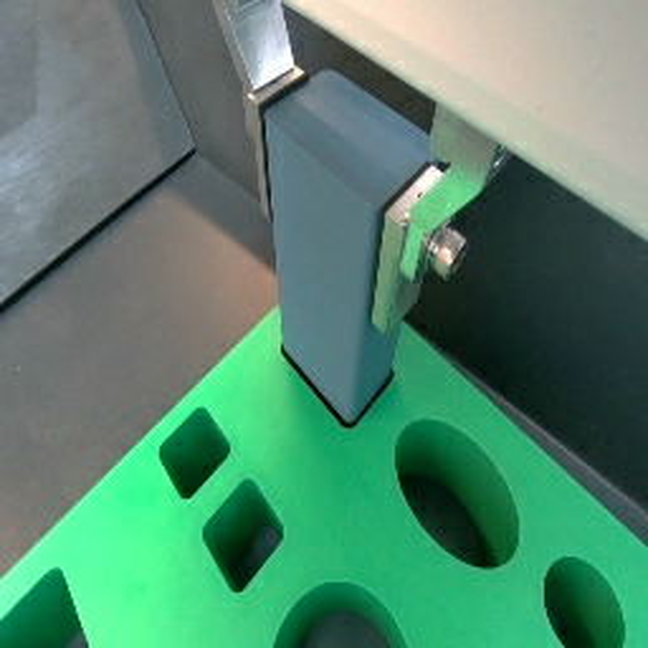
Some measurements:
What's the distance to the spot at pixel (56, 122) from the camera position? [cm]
32.5 cm
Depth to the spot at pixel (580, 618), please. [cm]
16.7 cm
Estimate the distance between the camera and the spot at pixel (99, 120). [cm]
34.0 cm
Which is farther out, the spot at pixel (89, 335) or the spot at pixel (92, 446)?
The spot at pixel (89, 335)
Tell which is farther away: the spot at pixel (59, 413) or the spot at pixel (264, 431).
The spot at pixel (59, 413)
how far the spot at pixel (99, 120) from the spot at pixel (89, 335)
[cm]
15.2 cm
